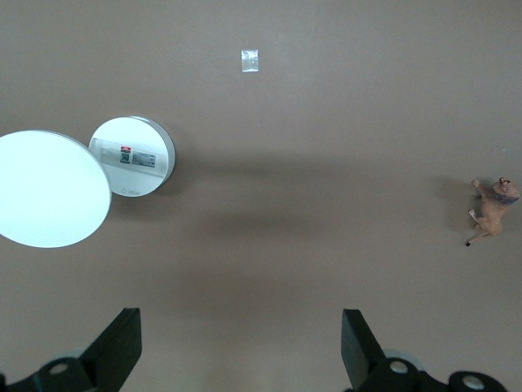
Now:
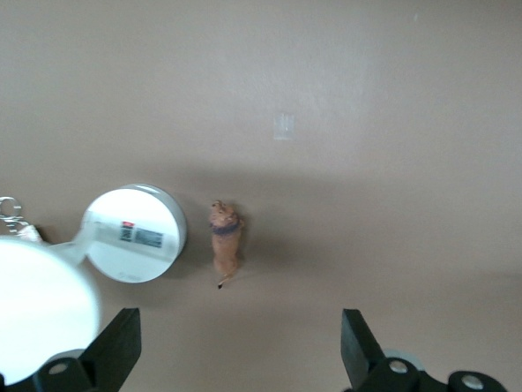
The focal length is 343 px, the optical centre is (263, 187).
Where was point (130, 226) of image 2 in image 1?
[128, 150]
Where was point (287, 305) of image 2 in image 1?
[262, 212]
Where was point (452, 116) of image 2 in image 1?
[391, 45]
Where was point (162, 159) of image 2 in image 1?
[150, 93]
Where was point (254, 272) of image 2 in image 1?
[233, 186]
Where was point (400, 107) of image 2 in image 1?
[347, 39]
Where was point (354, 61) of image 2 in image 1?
[306, 0]
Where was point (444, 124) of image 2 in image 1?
[384, 52]
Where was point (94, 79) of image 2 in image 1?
[87, 25]
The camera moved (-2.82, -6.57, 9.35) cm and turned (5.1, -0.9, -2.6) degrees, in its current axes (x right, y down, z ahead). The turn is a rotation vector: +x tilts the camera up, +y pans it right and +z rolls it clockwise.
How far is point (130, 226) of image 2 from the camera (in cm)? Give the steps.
In image 1: (128, 150)
Lens distortion: small
With the camera's turn undone = (128, 150) rotated by (-5.1, 0.9, 2.6) degrees = (136, 175)
Shift in y = 175 - 226 = -51 px
Pixels from centre = 175 - 187 = -12 px
Depth = (focal length × move down - pixels from centre × move ahead) / shift = (343 × (-6.57) - (-12) × 9.35) / (-51) = (-2253.51 - (-112.2)) / (-51) = -2141.31 / (-51) = 42.0 cm
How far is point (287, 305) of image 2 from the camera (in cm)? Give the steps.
In image 1: (262, 212)
Lens distortion: small
With the camera's turn undone = (262, 212) rotated by (-5.1, 0.9, 2.6) degrees = (266, 243)
Shift in y = 243 - 305 = -62 px
Pixels from centre = 243 - 187 = 56 px
Depth = (focal length × move down - pixels from centre × move ahead) / shift = (343 × (-6.57) - 56 × 9.35) / (-62) = (-2253.51 - 523.6) / (-62) = -2777.11 / (-62) = 44.8 cm
